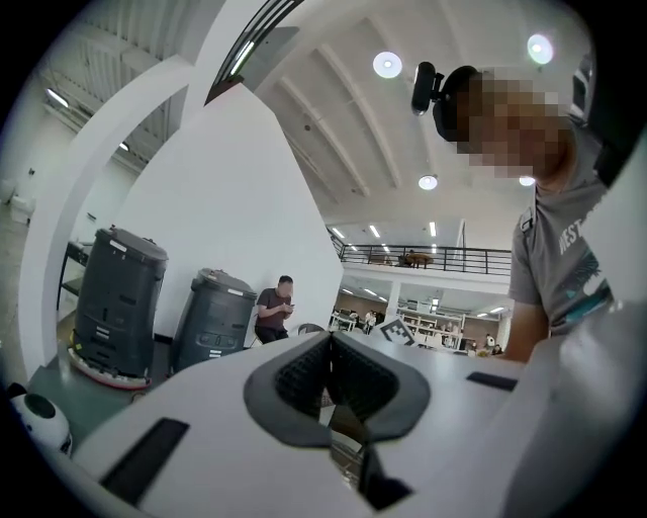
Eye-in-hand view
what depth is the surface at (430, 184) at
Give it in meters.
Around 3.50 m.
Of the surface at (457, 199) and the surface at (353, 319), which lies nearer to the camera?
The surface at (457, 199).
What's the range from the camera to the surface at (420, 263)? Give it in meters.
Roughly 4.93 m from the viewpoint.
